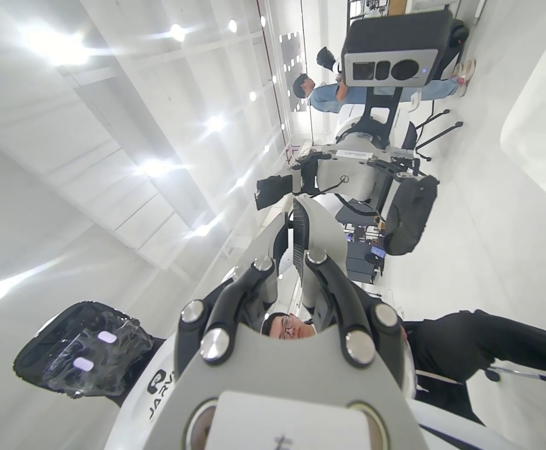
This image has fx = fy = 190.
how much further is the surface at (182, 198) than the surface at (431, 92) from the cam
Around 1.66 m
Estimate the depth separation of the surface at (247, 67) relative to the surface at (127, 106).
Around 1.91 m
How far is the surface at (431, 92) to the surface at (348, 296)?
Around 2.75 m
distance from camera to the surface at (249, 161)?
Around 5.22 m
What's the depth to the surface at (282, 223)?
Around 0.11 m
